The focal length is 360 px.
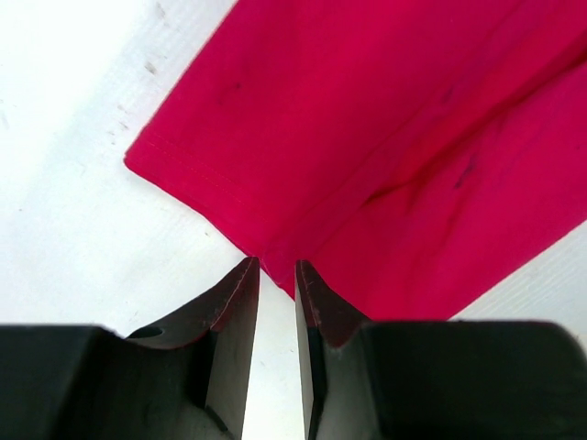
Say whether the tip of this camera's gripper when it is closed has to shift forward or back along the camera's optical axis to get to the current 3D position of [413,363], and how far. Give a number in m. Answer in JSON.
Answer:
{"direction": "back", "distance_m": 0.114}

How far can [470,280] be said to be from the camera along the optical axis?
0.215 meters

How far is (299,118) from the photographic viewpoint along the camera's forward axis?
196 millimetres

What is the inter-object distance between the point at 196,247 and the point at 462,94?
178mm

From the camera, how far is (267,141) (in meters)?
0.202

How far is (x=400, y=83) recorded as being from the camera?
186mm

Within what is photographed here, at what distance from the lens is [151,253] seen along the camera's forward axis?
0.238 metres

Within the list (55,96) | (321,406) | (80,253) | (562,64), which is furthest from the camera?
(80,253)

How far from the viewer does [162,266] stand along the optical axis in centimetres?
24.0

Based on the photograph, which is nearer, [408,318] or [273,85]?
[273,85]

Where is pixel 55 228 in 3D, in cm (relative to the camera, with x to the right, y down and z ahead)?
(-15.8, 0.2, 23.9)

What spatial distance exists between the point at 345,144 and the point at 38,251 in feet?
0.722

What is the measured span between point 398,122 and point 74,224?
8.40 inches

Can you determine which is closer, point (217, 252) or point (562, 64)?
point (562, 64)

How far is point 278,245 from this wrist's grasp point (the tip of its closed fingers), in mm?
72

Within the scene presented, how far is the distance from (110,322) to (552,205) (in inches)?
11.61

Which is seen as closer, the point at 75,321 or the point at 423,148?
the point at 423,148

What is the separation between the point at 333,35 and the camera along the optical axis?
0.181 meters

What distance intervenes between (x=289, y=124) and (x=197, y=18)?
0.242ft

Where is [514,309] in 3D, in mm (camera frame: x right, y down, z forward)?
(142, 53, 224)

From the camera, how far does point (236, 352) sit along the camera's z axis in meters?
0.110

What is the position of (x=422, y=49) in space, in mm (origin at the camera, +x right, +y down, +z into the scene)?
(67, -89, 180)

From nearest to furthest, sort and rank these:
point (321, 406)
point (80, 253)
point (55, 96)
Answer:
point (321, 406), point (55, 96), point (80, 253)

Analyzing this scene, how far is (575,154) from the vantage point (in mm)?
188

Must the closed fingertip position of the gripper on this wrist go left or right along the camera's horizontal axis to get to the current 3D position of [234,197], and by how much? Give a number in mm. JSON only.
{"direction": "left", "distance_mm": 28}

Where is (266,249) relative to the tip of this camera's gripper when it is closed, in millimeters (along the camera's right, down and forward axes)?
(-9, -2, 75)

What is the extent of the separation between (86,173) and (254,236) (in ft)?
0.372
